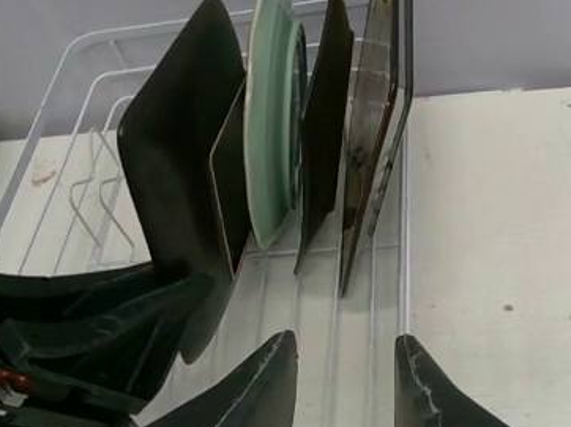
1. Is the mint-green plate near (276, 59) positioned less than 5 inches from the arm's fingertips? Return a boolean.
false
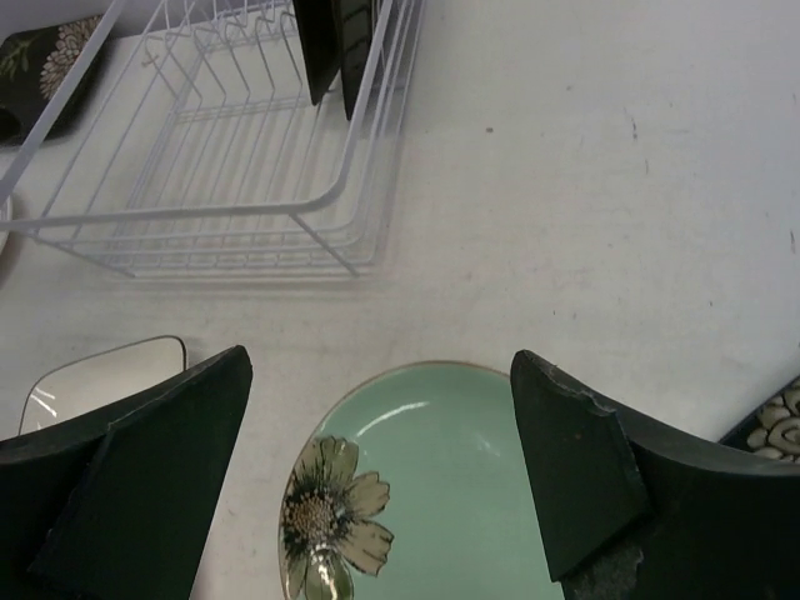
2. Is the mint-green plate near (409, 503) positioned less than 20 inches from the arm's fingertips? Return a boolean.
true
